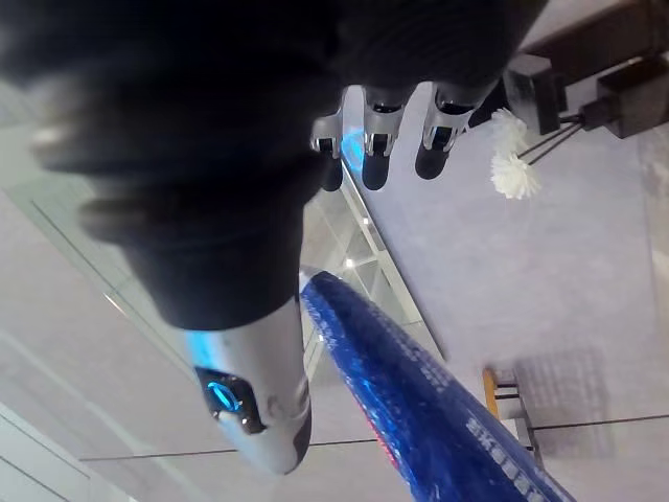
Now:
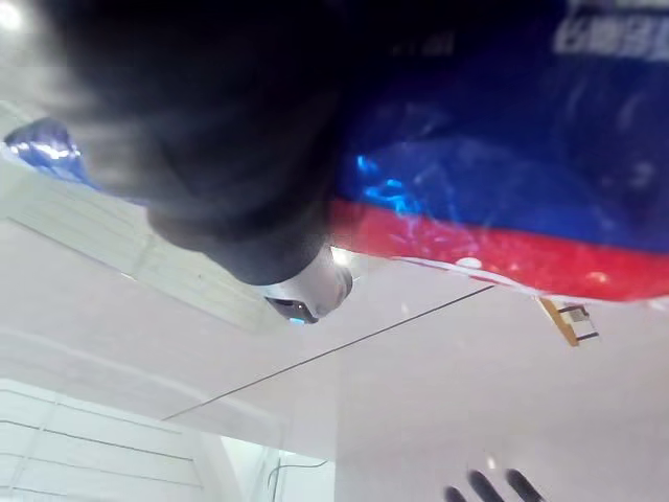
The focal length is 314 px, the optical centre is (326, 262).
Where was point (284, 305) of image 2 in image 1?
on the gripper
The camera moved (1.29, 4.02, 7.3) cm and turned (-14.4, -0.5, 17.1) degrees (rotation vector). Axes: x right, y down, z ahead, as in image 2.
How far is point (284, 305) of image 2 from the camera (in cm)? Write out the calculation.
Same point in image 1: it moves with the camera, so can't triangulate
Estimated depth ≈ 12.0 cm
